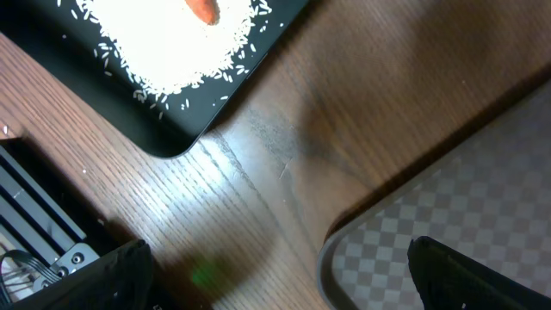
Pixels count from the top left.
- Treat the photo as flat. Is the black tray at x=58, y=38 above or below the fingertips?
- In the photo, the black tray at x=58, y=38 is above the fingertips.
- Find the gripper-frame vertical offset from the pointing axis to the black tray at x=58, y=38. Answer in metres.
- It's 0.06 metres up.
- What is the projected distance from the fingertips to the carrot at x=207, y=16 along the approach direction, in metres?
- Still 0.15 metres.
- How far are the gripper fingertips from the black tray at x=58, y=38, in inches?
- Looks like 10 inches.
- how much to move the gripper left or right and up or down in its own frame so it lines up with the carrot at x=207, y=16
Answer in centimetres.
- The gripper should go 5 centimetres left and 7 centimetres up.
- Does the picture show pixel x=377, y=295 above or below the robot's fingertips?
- In the picture, pixel x=377, y=295 is below the robot's fingertips.
